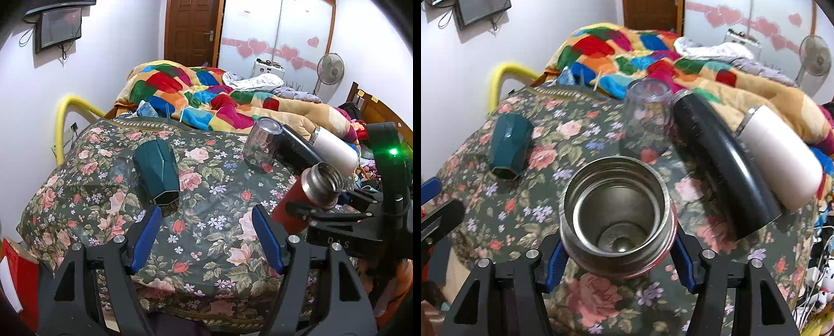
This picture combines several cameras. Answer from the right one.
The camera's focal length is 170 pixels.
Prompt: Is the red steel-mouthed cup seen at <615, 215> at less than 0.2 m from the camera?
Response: Yes.

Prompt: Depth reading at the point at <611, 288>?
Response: 0.147 m.

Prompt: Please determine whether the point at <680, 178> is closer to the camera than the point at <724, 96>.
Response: Yes.

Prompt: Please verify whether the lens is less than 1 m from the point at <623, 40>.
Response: Yes.

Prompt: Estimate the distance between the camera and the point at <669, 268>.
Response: The point at <669, 268> sits about 0.156 m away.

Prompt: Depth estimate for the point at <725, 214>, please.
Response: 0.165 m, roughly.

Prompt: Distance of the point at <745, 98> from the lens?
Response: The depth is 0.435 m.

